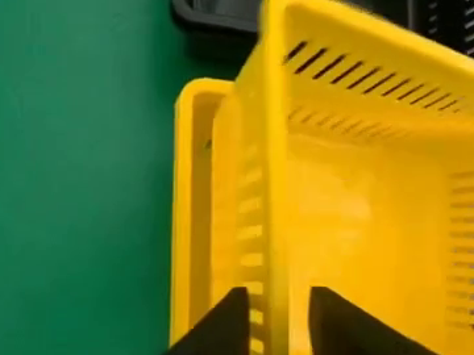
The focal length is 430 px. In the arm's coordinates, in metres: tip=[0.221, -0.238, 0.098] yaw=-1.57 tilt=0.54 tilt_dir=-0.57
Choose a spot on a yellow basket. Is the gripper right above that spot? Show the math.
Yellow basket: pixel (407, 204)
Spot straight below the gripper: (193, 289)
Offset right in the image ≈ 0.090 m
Offset up in the image ≈ 0.039 m
Image right, in the arm's axes = (cos(yaw), sin(yaw)) = (cos(-1.57), sin(-1.57)) = (0.001, -1.000)
Image up, in the arm's axes = (-sin(yaw), cos(yaw)) = (1.000, 0.001)
Move = offset right × image right + offset up × image up = 0.090 × (0.001, -1.000) + 0.039 × (1.000, 0.001) = (0.039, -0.090) m
New position = tip + move = (0.221, -0.238) + (0.039, -0.090) = (0.260, -0.328) m
Length of the move = √(0.039² + (-0.090)²) = 0.098 m
Lined up (within 0.02 m)? 0.098 ≥ 0.02, so no
